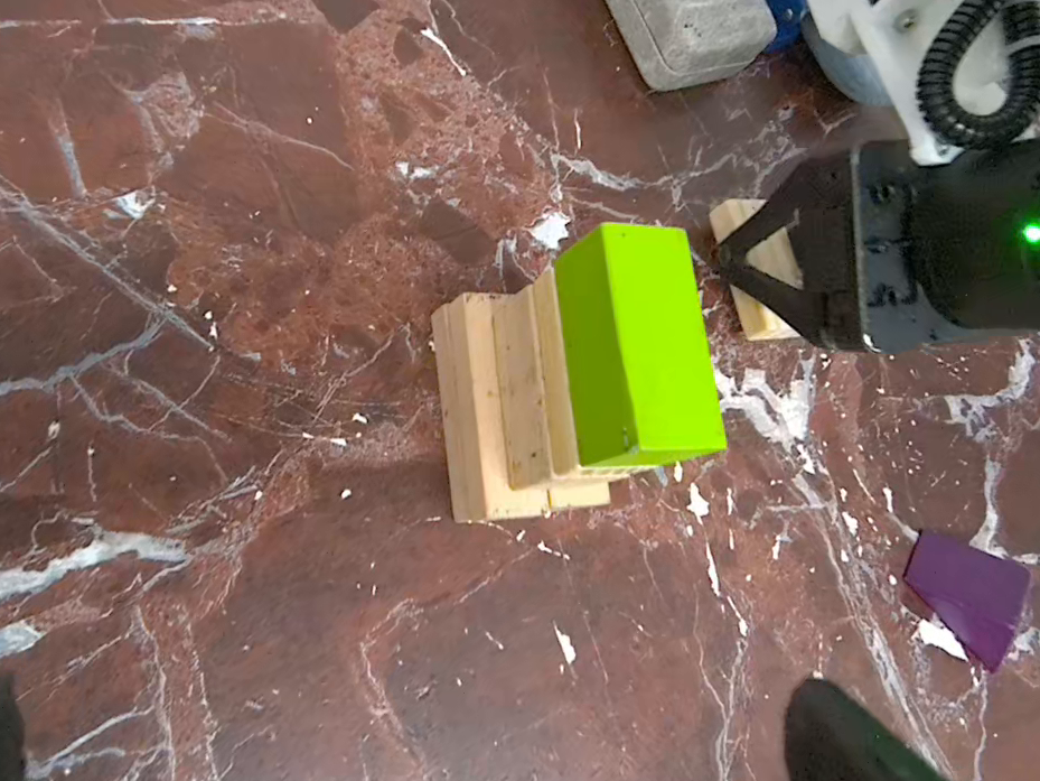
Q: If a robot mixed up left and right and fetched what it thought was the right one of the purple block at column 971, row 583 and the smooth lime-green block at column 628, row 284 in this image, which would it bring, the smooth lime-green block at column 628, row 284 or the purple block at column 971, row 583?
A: the smooth lime-green block
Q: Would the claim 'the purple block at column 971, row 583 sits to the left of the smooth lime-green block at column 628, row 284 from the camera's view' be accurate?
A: no
